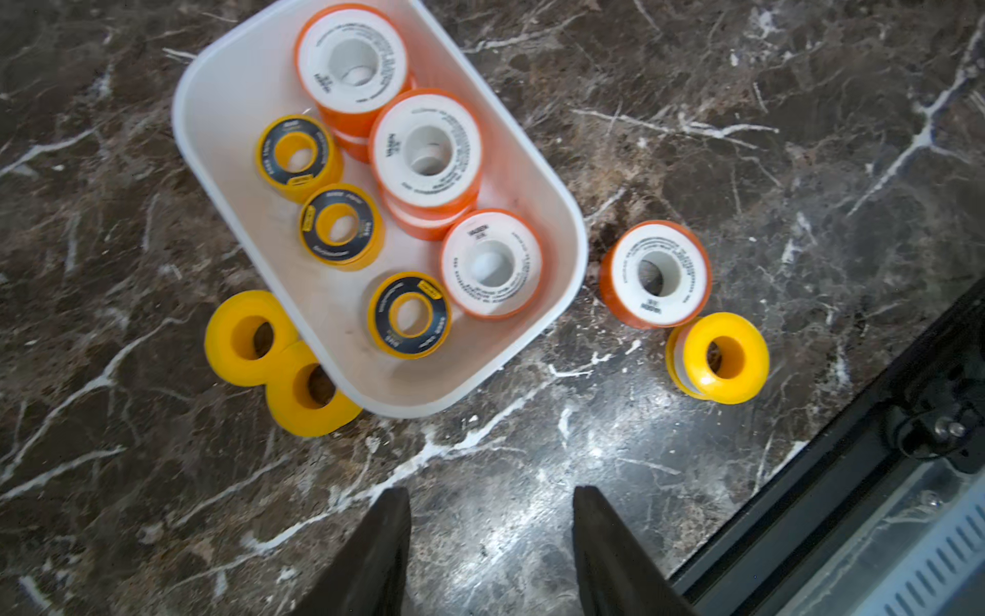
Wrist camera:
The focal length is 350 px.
Prompt: Straight-line distance, gripper fingertips to the plain yellow spool at column 309, row 420?
Options: 10.9 cm | 7.1 cm | 16.6 cm
Response: 16.6 cm

Prompt: Give the straight-line distance between the orange-rimmed spool at column 350, row 41 and the tool tip.
Options: 26.4 cm | 17.8 cm
Response: 26.4 cm

Prompt: Before approaching the white-faced orange spool at column 662, row 245, how far must I move horizontally and vertically to be lined up?
Options: left: 12.3 cm, then up: 1.4 cm | right: 12.3 cm, then up: 1.4 cm
Response: right: 12.3 cm, then up: 1.4 cm

Prompt: What is the fingertip distance to the white storage box at column 237, row 88?
Options: 27.7 cm | 18.7 cm | 12.7 cm
Response: 27.7 cm

